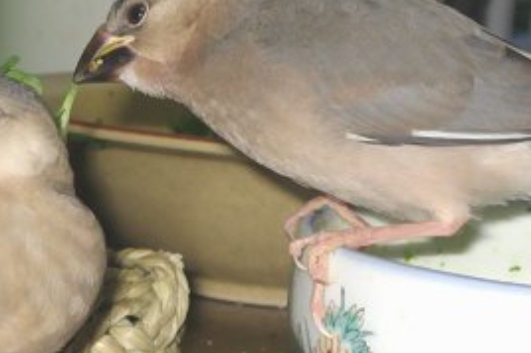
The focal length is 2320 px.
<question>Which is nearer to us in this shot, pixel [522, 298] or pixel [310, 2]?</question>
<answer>That's pixel [522, 298].</answer>
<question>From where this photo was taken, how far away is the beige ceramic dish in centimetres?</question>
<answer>I'd say 58.7 cm.</answer>
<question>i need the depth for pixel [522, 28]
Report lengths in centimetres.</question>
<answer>Approximately 70.6 cm.</answer>
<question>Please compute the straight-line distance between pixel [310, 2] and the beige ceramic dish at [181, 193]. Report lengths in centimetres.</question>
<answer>Around 8.7 cm.</answer>
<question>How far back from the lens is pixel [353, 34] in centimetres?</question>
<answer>Approximately 50.9 cm.</answer>
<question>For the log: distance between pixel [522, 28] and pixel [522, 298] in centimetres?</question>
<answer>Around 27.6 cm, point to point.</answer>
